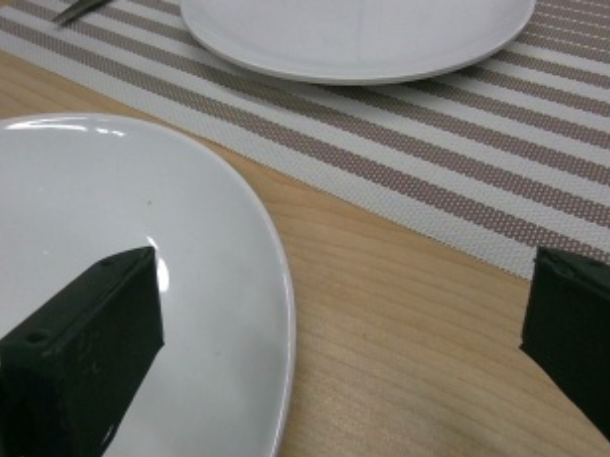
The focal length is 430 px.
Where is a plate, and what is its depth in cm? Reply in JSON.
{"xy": [330, 42], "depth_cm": 23.8}
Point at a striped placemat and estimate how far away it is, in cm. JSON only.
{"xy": [553, 148], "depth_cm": 18.7}
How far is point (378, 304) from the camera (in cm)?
14.7
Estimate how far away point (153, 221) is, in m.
0.159
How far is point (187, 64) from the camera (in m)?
0.241
